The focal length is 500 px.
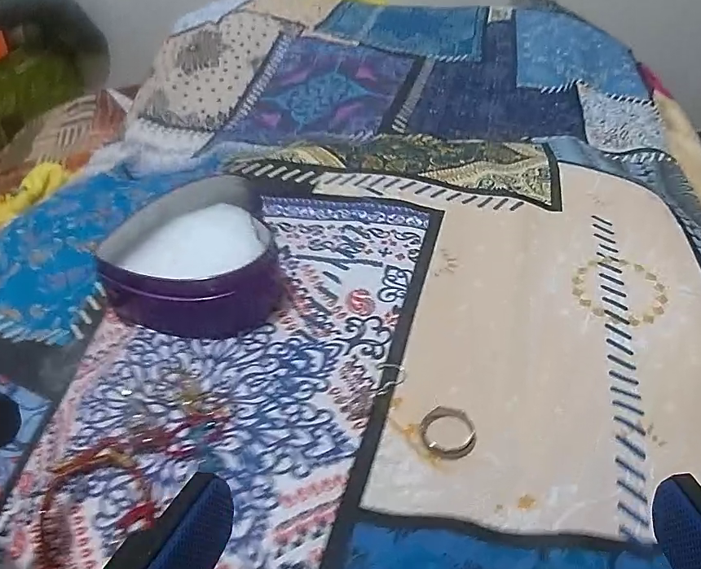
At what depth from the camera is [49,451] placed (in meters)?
0.203

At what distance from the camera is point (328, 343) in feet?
0.756

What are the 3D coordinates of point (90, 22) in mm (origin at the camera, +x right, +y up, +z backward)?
(-927, 911, -1401)

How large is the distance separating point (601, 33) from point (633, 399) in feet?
2.242

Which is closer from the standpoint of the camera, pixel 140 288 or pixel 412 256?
pixel 140 288

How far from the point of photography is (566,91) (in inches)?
22.23

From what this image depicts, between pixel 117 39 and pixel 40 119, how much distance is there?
627 millimetres

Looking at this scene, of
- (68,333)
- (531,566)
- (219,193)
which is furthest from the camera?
(219,193)

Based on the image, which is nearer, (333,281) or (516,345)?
(516,345)

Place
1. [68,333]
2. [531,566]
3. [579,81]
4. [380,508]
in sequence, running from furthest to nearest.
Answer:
[579,81] > [68,333] > [380,508] > [531,566]

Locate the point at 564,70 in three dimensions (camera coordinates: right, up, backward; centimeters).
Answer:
(27.2, 29.6, -59.0)

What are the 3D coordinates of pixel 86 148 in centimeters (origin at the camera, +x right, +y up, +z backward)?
(-58.2, 30.4, -96.6)

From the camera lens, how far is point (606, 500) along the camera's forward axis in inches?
6.05

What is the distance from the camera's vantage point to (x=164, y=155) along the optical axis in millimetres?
537

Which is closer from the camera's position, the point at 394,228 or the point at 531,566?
the point at 531,566

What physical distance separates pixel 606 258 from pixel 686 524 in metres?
0.213

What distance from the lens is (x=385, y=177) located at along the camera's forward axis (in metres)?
0.331

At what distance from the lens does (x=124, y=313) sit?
0.839 feet

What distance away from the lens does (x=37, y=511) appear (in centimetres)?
16.9

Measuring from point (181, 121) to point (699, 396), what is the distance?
59.4 cm

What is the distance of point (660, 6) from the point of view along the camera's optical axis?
109.8cm

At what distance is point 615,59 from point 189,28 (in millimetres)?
629

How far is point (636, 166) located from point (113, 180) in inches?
20.76
